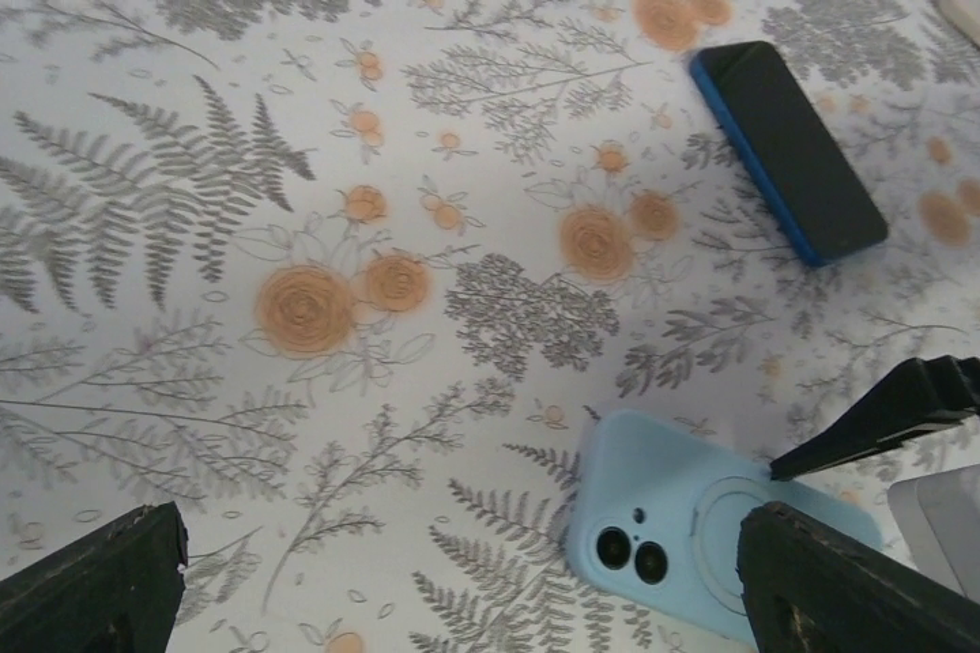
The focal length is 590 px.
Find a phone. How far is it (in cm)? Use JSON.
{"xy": [805, 177], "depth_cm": 33.8}
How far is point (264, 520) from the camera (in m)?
0.217
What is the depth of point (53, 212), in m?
0.230
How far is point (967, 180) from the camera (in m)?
0.395
